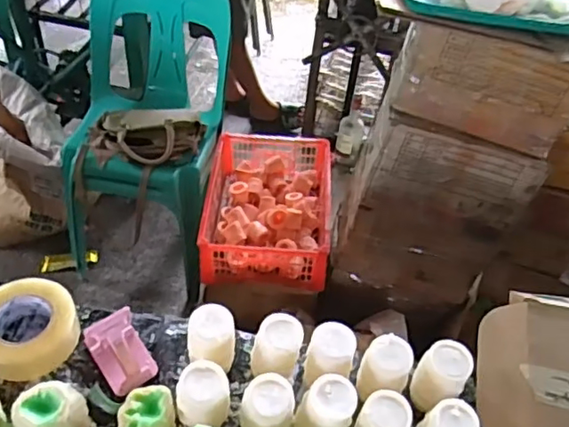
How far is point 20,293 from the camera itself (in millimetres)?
834

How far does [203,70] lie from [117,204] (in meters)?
0.750

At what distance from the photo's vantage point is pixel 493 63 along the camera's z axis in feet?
3.792

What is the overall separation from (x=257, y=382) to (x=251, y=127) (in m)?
1.626

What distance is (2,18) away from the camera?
1.652 m

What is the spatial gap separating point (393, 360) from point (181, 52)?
113.7 cm

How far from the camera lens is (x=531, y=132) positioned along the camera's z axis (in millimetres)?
1181

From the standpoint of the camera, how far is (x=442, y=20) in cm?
104.4

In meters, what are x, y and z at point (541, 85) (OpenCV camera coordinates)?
(0.500, -0.248, 1.143)

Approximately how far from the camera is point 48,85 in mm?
1691

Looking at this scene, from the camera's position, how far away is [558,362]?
769 mm

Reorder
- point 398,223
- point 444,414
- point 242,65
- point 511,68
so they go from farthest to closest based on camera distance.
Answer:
point 242,65 > point 398,223 > point 511,68 > point 444,414

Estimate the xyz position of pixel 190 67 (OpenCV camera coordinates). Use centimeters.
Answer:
(-37.7, -58.9, 238.5)

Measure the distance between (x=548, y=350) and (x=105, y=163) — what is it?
1.076m

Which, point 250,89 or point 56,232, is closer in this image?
point 56,232

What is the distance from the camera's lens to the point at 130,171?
4.741ft

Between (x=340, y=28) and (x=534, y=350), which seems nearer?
(x=534, y=350)

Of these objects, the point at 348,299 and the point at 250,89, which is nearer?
the point at 348,299

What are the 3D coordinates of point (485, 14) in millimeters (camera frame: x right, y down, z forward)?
(346, -341, 1011)

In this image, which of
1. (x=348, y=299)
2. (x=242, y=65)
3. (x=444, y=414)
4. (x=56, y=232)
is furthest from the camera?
(x=242, y=65)

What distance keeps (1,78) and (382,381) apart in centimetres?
136.5

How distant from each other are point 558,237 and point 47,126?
1361 millimetres

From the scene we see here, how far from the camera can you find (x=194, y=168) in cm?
147.2
